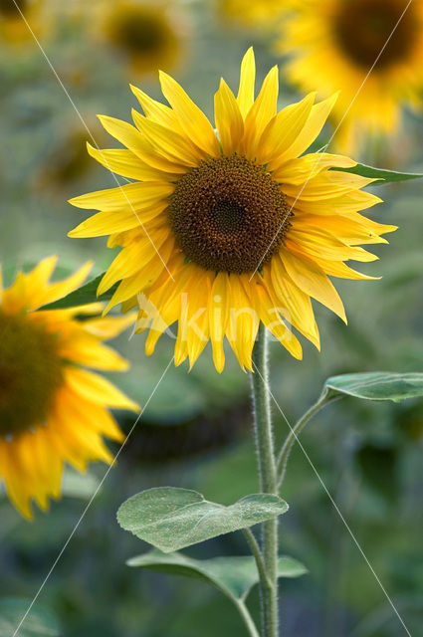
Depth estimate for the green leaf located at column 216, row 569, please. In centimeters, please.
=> 77.1
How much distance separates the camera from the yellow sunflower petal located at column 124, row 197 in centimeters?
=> 64.5
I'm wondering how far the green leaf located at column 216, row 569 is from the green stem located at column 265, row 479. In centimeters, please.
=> 12.7
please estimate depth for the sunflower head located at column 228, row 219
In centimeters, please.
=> 66.6
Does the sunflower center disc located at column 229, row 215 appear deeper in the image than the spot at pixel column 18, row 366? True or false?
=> false
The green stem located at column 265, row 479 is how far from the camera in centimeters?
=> 67.0
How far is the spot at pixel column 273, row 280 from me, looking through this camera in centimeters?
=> 65.9
